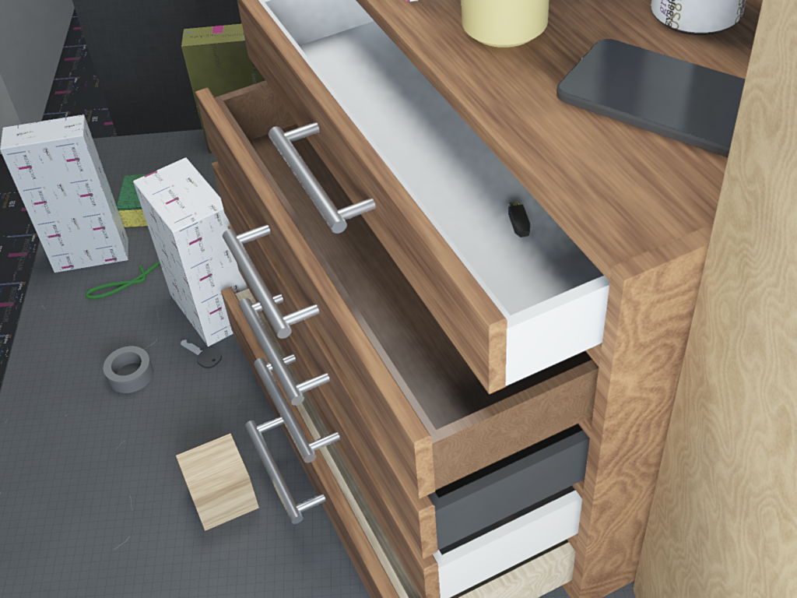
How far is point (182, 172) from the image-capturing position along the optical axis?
105.8 centimetres

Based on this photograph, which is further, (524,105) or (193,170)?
(193,170)

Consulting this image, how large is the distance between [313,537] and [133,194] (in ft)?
1.685

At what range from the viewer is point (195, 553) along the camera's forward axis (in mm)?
957

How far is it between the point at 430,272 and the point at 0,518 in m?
0.572

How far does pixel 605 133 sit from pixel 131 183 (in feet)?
2.448

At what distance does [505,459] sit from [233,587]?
30.0cm

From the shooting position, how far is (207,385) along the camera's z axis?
1.090m

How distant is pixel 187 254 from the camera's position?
102.7cm

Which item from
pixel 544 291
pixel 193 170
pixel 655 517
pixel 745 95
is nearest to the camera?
pixel 745 95

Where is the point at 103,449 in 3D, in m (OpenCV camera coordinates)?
(-0.297, 0.151, 1.043)

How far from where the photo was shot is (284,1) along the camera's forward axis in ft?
2.865

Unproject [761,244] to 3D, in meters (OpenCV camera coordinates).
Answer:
(0.179, -0.027, 0.513)

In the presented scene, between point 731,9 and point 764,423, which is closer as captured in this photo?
point 764,423

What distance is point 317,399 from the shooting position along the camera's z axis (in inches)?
35.96

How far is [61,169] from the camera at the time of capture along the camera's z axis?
111.3 cm

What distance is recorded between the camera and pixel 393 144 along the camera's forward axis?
0.809m

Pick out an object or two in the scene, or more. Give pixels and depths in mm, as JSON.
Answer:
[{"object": "box", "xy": [191, 244], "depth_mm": 1023}]
